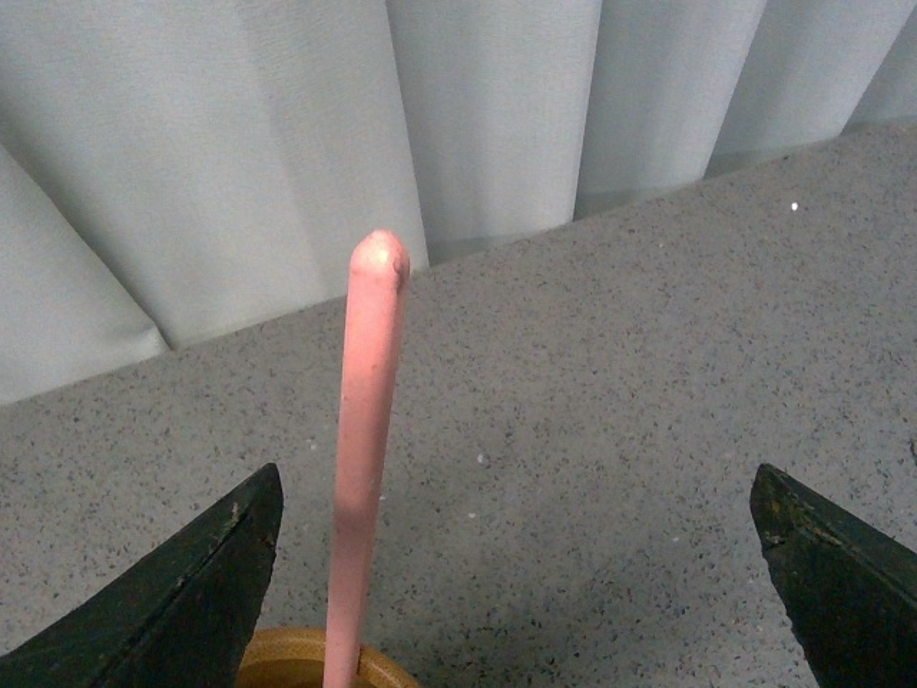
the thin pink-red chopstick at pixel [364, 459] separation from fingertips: 0.025 m
